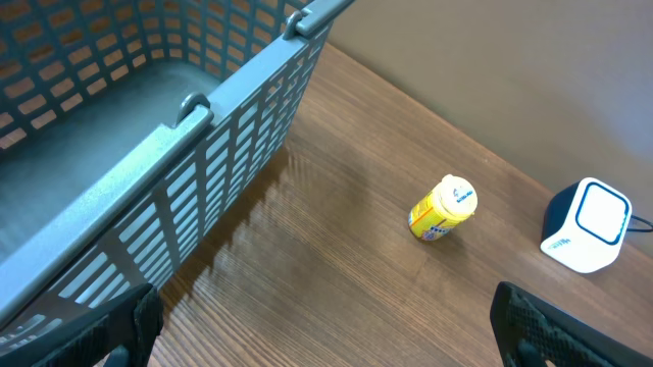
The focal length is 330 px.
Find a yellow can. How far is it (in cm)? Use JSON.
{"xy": [447, 205], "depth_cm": 40.9}
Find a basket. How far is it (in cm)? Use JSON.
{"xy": [153, 86], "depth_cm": 46.6}
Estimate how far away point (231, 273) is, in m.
0.39
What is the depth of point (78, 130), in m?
0.40
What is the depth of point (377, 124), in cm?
58.5
